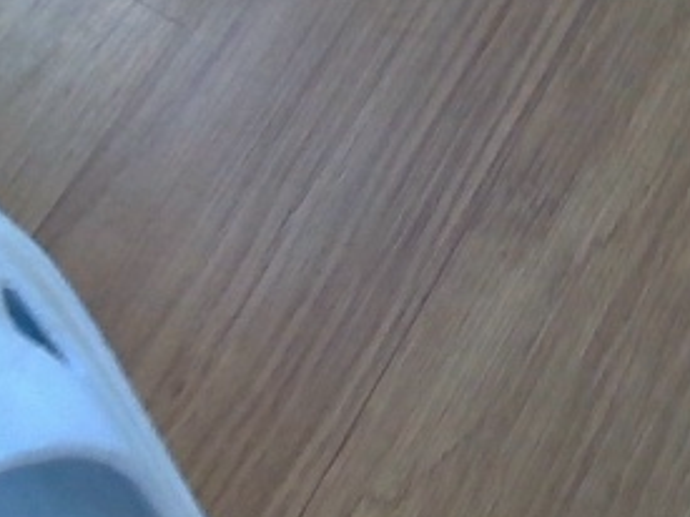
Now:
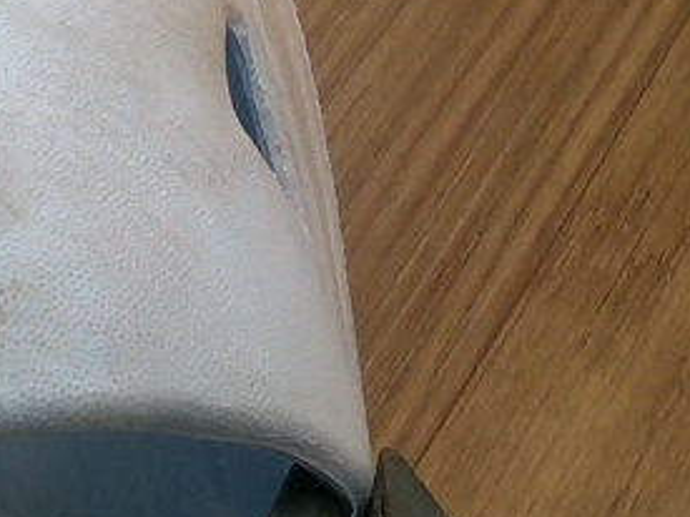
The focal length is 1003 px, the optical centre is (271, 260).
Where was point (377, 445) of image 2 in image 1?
[386, 320]
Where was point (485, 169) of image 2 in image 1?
[439, 163]
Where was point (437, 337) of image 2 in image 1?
[416, 260]
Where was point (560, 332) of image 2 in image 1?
[491, 250]
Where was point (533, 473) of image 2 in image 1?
[478, 329]
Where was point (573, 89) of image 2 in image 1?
[491, 108]
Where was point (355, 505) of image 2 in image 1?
on the gripper
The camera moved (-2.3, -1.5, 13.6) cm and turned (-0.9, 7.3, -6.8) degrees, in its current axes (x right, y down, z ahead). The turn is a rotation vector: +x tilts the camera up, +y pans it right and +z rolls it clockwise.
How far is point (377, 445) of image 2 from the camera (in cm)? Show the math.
Match in image 1: (386, 320)
Lens distortion: small
Without the rotation = (386, 320) rotated by (0.9, -7.3, 6.8) degrees = (251, 309)
Disparity in y = 309 - 445 = -136 px
Pixels from centre = 309 - 260 = 49 px
Depth = (focal length * move down - pixels from centre * move ahead) / disparity = (1003 * (-1.5) - 49 * 13.6) / (-136) = (-1504.5 - 666.4) / (-136) = -2170.9 / (-136) = 16.0 cm
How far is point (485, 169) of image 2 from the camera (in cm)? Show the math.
Match in image 1: (439, 163)
Lens distortion: small
Without the rotation = (439, 163) rotated by (0.9, -7.3, 6.8) degrees = (321, 161)
Disparity in x = 321 - 485 = -164 px
Pixels from centre = 321 - 271 = 50 px
Depth = (focal length * move right - pixels from centre * move ahead) / disparity = (1003 * (-2.3) - 50 * 13.6) / (-164) = (-2306.9 - 680) / (-164) = -2986.9 / (-164) = 18.2 cm
